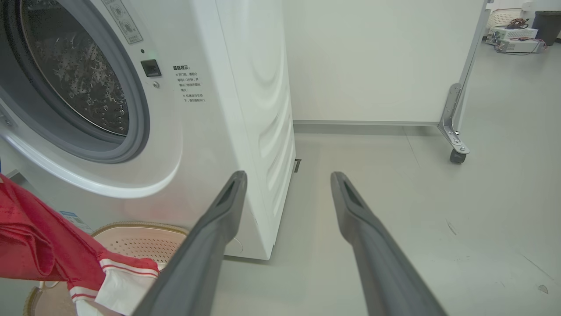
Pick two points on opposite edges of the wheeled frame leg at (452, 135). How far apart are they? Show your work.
Real size ~ 25.3 cm
Endpoints: (448, 93), (456, 163)
Size in pixels = sqrt((456 - 448)**2 + (163 - 93)**2) = 70 px
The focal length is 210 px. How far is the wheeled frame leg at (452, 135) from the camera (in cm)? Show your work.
Depth = focal length * real size / size in pixels = 210 * 25.3 / 70 = 75.9 cm
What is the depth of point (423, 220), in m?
0.569
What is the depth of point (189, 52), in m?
0.235
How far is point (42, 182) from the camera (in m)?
0.472
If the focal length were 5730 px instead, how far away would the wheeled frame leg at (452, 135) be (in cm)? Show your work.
Depth = focal length * real size / size in pixels = 5730 * 25.3 / 70 = 2071.0 cm
